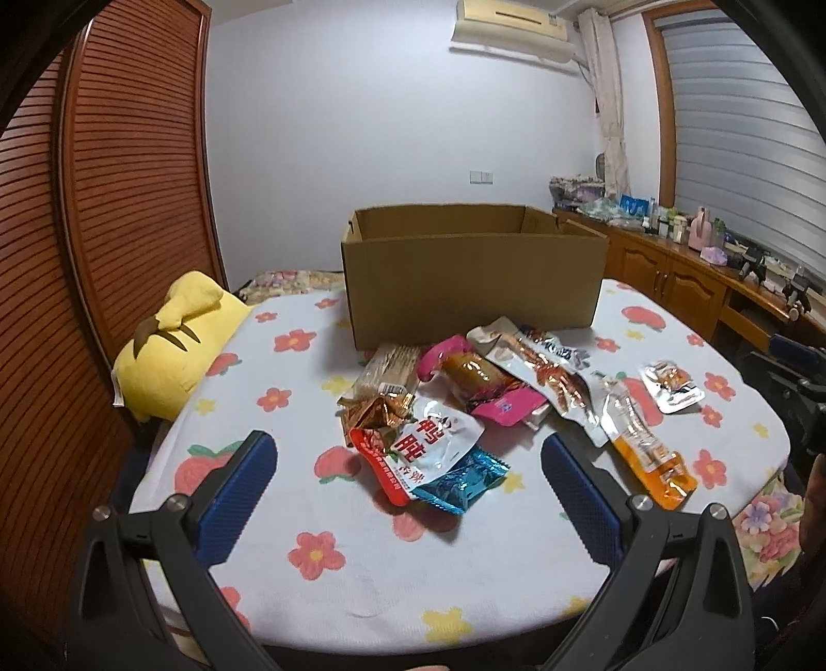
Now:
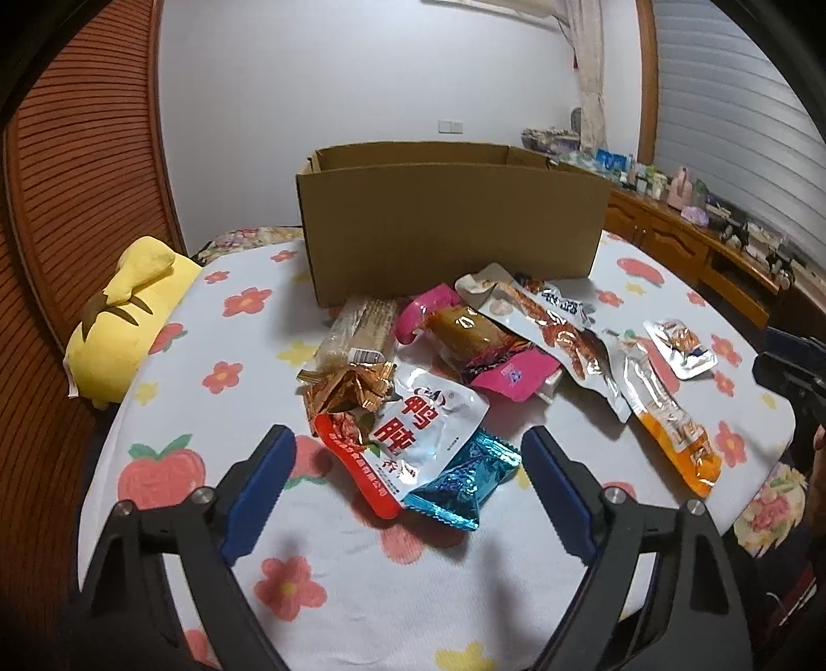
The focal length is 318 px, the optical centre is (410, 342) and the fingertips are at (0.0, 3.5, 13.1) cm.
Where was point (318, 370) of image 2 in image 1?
[355, 398]
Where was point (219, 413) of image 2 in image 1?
[271, 426]
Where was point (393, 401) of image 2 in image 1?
[411, 422]
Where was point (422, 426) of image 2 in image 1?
[431, 442]
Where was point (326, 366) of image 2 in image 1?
[360, 395]
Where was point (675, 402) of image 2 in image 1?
[648, 430]
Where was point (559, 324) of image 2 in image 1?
[551, 368]
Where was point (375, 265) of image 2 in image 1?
[403, 317]
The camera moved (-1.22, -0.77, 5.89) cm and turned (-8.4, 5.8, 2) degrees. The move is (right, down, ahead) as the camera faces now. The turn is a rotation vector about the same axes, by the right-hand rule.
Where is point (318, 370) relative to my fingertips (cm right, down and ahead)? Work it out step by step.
In image 1: (355, 398)
Lens distortion: too large to triangulate
Depth ≈ 19.8 cm
Right of the camera ≈ -5.9 cm
Down from the camera ≈ 1.8 cm
Offset = (right, down, depth) − fingertips = (-5.9, 1.8, 19.8) − (0.0, 3.5, 13.1) = (-5.9, -1.7, 6.7) cm
Between the fingers? no
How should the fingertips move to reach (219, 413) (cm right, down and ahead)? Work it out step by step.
In image 1: (271, 426)
Lens distortion: noticeable, but triangulation still works here
Corrected for the turn = (271, 426) rotated by (8.4, -5.8, -2) degrees = (238, 386)
Disparity in y = 386 − 413 = -27 px
Pixels from centre = 386 − 342 = 44 px
Depth = (focal length × move down − pixels from centre × move ahead) ÷ disparity = (318 × (-0.77) − 44 × 5.89) ÷ (-27) = (-244.86 − 259.16) ÷ (-27) = -504.02 ÷ (-27) = 18.7 cm
Right of the camera ≈ -13.2 cm
Down from the camera ≈ 4.9 cm
Offset = (right, down, depth) − fingertips = (-13.2, 4.9, 18.7) − (0.0, 3.5, 13.1) = (-13.2, 1.4, 5.6) cm
Between the fingers? no
